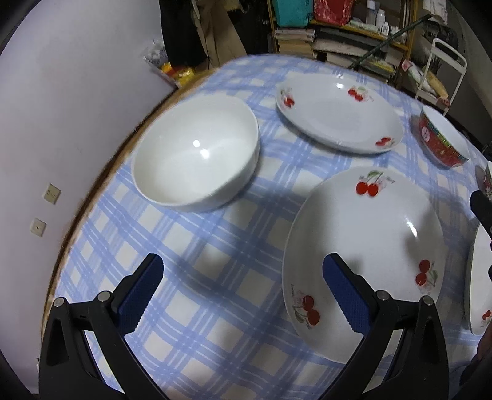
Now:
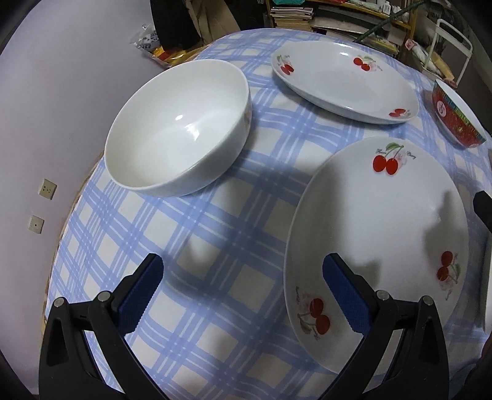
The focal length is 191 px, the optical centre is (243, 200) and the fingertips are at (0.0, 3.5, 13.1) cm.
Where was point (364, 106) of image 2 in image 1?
[353, 137]
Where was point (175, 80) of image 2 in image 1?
[192, 112]
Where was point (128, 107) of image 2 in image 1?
[151, 132]
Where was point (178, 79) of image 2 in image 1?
[195, 111]
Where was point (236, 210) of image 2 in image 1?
[243, 225]
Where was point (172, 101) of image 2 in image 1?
[190, 129]
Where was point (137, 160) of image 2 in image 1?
[160, 178]
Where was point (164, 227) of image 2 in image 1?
[181, 237]
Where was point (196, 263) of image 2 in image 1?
[210, 267]
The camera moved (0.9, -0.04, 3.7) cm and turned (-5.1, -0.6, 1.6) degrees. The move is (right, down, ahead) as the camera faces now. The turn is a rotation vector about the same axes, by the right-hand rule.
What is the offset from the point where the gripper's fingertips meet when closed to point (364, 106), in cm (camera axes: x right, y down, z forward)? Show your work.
Same point in image 1: (353, 137)
Lens distortion: too large to triangulate
Depth: about 16.3 cm
Right of the camera: about 13.6 cm
Down from the camera: about -10.5 cm
From the fingertips = (right, down, depth) - fingertips = (13.6, -10.5, 16.3) - (0.0, 3.5, 13.1) = (13.6, -14.0, 3.2) cm
Would the fingertips close on that exact spot? no
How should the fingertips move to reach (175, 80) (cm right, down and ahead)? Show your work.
Same point in image 1: (192, 112)
Lens distortion: too large to triangulate
Depth: about 15.5 cm
Right of the camera: about -6.9 cm
Down from the camera: about -12.0 cm
From the fingertips = (right, down, depth) - fingertips = (-6.9, -12.0, 15.5) - (0.0, 3.5, 13.1) = (-6.9, -15.5, 2.4) cm
Would the fingertips close on that exact spot? no
